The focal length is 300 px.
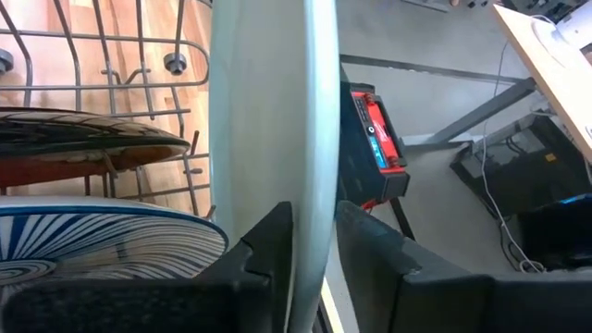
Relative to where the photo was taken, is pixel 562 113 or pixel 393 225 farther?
pixel 393 225

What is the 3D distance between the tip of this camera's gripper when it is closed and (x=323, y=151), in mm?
33

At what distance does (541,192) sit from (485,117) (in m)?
0.538

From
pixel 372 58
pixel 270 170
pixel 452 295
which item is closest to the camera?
pixel 452 295

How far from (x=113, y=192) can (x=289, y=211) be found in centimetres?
24.0

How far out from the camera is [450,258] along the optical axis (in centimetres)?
165.3

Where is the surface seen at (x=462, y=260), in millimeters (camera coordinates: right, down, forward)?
(948, 536, 1687)

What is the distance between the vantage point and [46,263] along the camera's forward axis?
0.151 metres

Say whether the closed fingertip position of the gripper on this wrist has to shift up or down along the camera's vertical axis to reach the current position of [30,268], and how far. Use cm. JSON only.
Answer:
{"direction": "down", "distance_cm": 3.4}

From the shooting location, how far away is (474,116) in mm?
1760

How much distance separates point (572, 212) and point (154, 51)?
2.283 metres

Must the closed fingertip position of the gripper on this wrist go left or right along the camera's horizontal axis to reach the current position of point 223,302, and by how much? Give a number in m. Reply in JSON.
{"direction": "left", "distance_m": 0.019}

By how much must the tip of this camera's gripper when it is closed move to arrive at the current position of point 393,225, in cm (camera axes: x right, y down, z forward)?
(51.2, 29.8, 147.9)

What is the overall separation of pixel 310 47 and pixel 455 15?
3921mm

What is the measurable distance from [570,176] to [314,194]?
2.094 m

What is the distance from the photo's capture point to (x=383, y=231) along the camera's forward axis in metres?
0.080

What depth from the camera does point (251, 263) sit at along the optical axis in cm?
6.5

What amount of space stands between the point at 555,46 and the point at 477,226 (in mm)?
1043

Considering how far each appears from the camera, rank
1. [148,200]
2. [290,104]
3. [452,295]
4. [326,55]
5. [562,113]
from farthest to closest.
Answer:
[562,113], [148,200], [290,104], [326,55], [452,295]

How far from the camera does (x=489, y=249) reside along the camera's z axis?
5.965 feet

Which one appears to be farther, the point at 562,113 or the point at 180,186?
the point at 562,113

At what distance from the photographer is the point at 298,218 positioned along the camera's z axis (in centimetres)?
9.5

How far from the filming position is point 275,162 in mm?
154

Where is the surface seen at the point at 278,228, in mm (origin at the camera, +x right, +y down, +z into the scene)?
(-4, 17, 83)

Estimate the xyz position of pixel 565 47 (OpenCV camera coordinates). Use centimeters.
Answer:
(128.7, -55.6, 142.2)

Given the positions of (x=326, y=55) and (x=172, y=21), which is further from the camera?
(x=172, y=21)

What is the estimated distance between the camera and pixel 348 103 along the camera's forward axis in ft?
4.164
